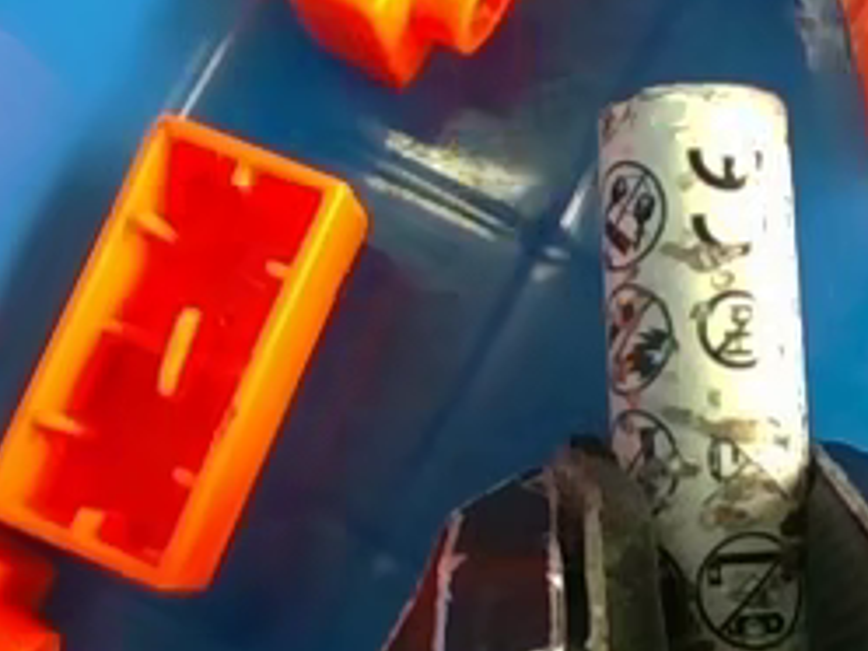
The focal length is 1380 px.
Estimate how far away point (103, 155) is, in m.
0.111
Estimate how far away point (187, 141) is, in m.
0.103
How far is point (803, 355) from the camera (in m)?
0.098
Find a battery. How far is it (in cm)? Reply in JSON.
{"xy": [708, 358], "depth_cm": 9.4}
